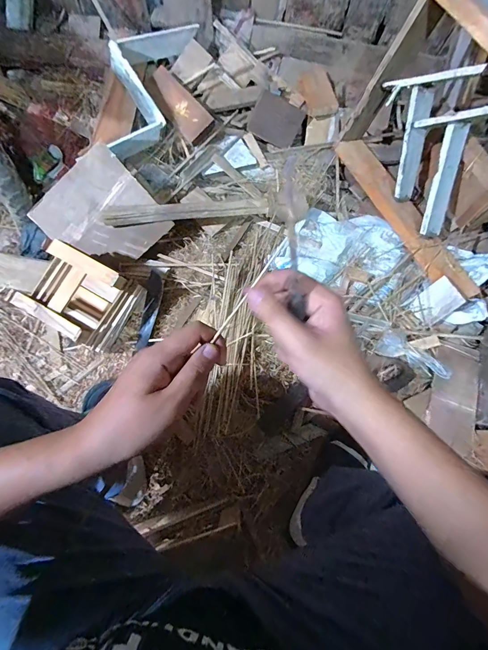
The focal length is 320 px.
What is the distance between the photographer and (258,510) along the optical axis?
698 millimetres

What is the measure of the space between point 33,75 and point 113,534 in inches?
54.64

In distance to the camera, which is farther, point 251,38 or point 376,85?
point 251,38

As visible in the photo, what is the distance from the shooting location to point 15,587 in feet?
1.027

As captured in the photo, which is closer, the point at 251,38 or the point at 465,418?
the point at 465,418

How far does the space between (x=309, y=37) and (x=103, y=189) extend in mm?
880

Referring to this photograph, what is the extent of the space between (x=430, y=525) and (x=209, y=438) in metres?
0.569

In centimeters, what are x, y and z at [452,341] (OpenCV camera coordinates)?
(55.5, 4.4, 85.9)

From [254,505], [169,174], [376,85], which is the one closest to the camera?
[254,505]

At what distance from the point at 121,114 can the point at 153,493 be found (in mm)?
1091

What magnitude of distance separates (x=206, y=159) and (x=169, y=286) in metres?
0.460

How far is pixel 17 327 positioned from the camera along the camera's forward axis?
0.876 m

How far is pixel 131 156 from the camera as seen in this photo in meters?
0.991

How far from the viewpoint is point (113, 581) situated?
39.2 cm

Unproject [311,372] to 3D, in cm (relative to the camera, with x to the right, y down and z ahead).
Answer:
(5.5, 3.9, 26.2)

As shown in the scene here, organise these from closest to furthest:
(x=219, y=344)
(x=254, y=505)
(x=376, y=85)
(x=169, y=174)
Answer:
(x=219, y=344) < (x=254, y=505) < (x=376, y=85) < (x=169, y=174)

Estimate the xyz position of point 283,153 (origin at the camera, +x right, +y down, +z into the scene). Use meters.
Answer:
(0.134, -0.574, 1.075)

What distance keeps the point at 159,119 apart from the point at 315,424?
38.13 inches

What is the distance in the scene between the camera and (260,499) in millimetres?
707

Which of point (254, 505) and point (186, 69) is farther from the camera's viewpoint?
point (186, 69)

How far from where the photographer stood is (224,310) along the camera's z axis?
84.0cm

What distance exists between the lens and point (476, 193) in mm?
856

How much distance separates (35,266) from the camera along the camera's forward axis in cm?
89.2
